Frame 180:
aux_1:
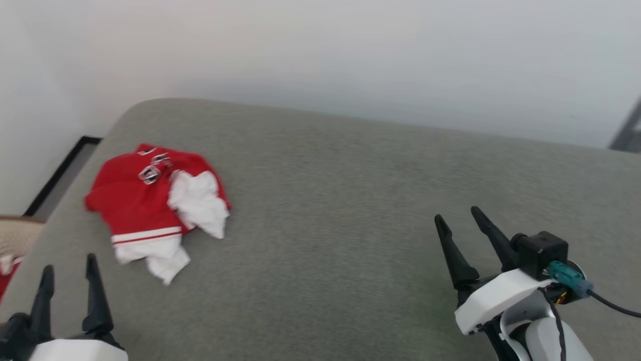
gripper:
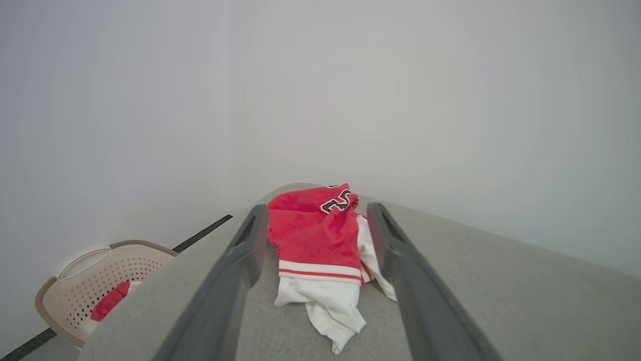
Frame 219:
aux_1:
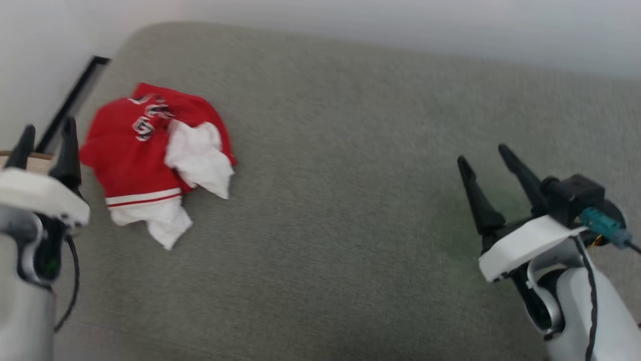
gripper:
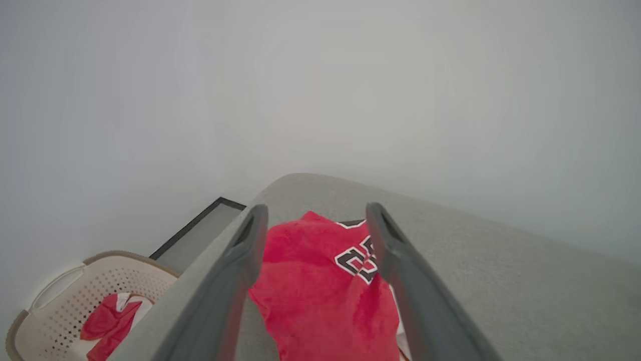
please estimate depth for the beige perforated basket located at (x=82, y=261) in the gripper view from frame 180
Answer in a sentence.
That's 56.8 cm.

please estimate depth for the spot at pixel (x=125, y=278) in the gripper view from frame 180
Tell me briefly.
Approximately 64.2 cm.

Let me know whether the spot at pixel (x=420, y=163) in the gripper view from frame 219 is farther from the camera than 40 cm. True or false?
True

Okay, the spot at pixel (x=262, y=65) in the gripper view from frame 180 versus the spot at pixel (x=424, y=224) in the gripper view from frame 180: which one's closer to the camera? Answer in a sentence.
The nearer one is the spot at pixel (x=424, y=224) in the gripper view from frame 180.

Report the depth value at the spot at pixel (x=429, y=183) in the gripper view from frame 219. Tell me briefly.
Somewhere near 56.7 cm.

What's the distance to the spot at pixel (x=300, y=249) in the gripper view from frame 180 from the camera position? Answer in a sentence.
Its depth is about 27.0 cm.

